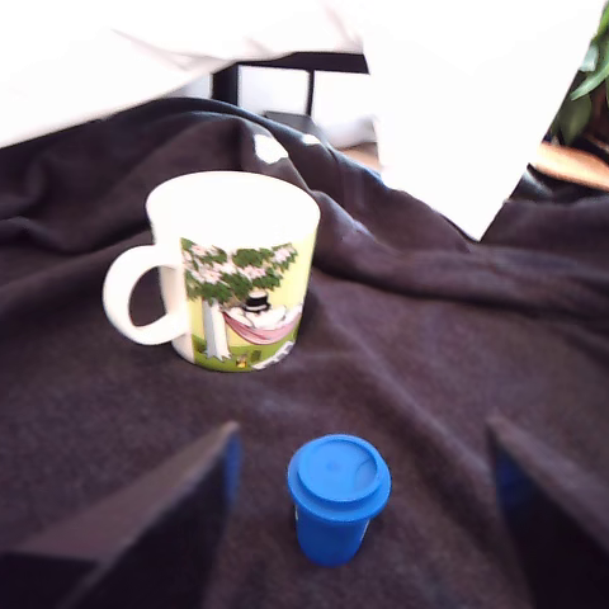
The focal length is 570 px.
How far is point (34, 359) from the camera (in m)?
0.288
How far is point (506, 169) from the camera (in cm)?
45.0
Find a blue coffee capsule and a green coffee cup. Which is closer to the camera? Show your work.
Blue coffee capsule: at (339, 496), depth ~ 18.9 cm
Green coffee cup: at (235, 268), depth ~ 25.6 cm
Depths: 18.9 < 25.6
Closer: blue coffee capsule
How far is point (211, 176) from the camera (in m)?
0.308
